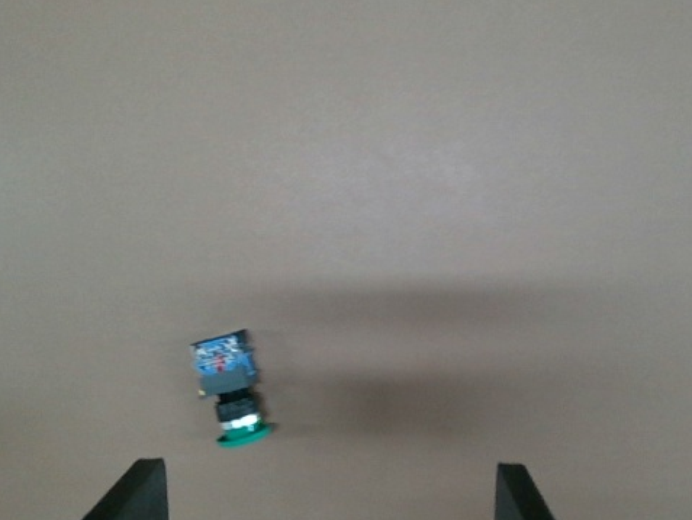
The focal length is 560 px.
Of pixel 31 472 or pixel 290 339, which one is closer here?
pixel 290 339

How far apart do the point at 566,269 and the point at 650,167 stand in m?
0.09

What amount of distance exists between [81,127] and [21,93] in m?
0.05

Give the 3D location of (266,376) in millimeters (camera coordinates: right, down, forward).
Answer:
(-59, 87, 420)

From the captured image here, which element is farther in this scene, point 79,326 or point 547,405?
point 79,326

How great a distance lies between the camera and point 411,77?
397mm

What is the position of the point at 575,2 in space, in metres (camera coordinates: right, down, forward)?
(0.158, -0.178, 0.382)

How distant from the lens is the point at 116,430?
436 mm

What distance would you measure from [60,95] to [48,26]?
1.96 inches

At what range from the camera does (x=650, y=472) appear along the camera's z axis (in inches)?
15.47

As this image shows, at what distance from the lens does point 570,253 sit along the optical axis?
0.39m

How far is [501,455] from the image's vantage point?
0.40m

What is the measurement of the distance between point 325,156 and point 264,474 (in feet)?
0.80

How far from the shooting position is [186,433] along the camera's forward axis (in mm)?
430

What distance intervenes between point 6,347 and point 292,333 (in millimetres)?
225

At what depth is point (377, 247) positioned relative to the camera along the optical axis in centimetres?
40.6

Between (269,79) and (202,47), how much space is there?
5.4 centimetres

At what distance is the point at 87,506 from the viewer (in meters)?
0.44

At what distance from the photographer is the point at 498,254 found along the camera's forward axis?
39.7cm

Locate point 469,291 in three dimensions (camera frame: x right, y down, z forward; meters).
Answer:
(0.089, 0.022, 0.400)

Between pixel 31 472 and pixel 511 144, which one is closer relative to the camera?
pixel 511 144
